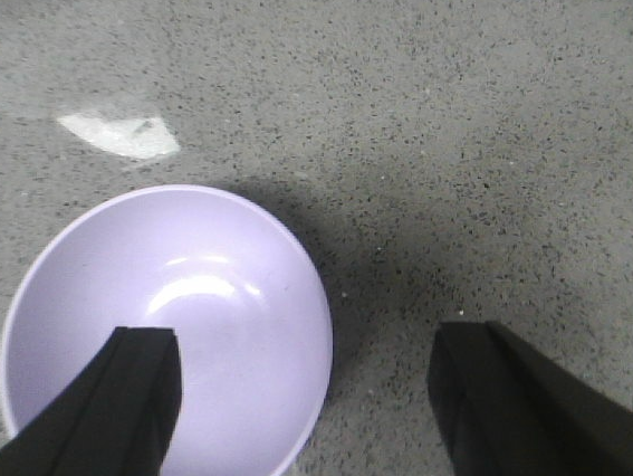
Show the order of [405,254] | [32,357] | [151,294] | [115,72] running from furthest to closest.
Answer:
[115,72] > [405,254] > [151,294] > [32,357]

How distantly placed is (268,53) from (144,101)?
75 mm

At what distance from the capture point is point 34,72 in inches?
12.33

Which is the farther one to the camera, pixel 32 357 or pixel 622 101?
pixel 622 101

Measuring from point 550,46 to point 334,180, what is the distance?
5.77 inches

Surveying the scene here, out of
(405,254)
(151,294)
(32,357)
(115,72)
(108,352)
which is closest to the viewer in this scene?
(108,352)

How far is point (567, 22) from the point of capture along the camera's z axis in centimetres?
31.8

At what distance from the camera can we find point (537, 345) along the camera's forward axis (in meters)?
0.277

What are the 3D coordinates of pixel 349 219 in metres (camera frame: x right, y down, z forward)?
(0.018, -0.010, 0.291)

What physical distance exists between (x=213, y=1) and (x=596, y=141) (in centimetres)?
23.0

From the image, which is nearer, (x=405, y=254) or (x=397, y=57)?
(x=405, y=254)

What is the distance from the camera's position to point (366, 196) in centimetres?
29.4

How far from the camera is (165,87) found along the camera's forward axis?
1.016 ft

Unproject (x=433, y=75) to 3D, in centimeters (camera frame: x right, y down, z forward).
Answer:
(6.6, -9.1, 31.0)

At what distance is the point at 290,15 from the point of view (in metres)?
0.320

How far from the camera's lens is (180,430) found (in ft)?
0.820

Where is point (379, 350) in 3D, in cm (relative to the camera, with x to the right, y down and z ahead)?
(3.1, 5.5, 27.6)

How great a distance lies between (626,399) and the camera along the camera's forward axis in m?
0.271

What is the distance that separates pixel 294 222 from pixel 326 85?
3.24 inches

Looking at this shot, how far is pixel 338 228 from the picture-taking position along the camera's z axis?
0.289m

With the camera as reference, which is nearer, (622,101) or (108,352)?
(108,352)

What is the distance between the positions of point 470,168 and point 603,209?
0.070 m

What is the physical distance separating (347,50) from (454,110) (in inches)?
2.74
